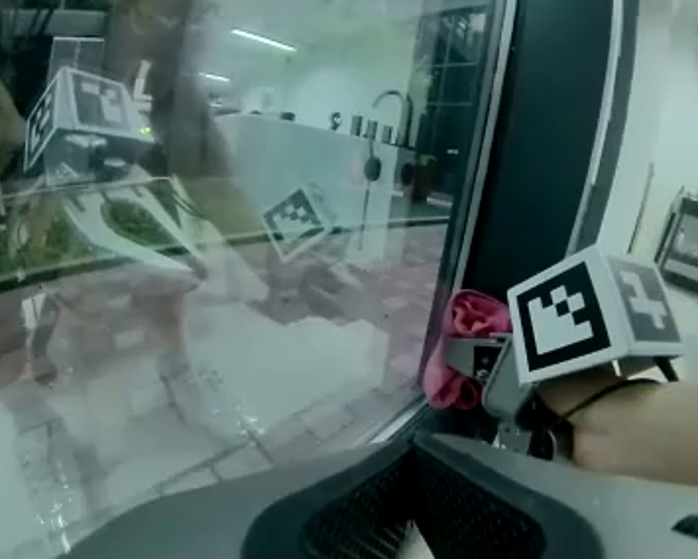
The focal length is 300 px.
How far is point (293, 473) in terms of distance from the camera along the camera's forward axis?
77 millimetres

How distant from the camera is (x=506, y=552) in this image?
5.0 centimetres

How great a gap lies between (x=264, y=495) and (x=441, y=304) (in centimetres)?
28.0

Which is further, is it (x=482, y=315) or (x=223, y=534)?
(x=482, y=315)

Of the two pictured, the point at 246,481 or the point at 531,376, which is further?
the point at 531,376

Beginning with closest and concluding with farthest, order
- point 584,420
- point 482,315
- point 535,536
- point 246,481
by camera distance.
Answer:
point 535,536 → point 246,481 → point 584,420 → point 482,315

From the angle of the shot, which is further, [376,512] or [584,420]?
[584,420]

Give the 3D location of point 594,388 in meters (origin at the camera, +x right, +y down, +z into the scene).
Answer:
(0.135, 0.061, 0.123)

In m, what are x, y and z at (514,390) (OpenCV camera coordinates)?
(0.096, 0.066, 0.150)

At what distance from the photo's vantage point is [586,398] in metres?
0.124

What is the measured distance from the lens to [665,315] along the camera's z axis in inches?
3.93

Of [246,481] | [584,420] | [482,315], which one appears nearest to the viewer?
[246,481]

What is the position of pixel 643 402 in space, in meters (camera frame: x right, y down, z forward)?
(0.149, 0.064, 0.099)

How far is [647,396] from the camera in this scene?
9.9 cm

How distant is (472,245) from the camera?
286mm

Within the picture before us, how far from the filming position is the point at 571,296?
0.127m

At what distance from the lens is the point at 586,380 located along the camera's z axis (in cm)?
12.8

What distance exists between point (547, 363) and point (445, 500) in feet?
0.319

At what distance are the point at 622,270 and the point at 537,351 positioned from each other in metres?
0.063

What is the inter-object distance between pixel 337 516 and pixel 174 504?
0.135 feet

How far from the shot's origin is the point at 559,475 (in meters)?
0.057

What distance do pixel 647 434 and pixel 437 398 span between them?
20.6 cm
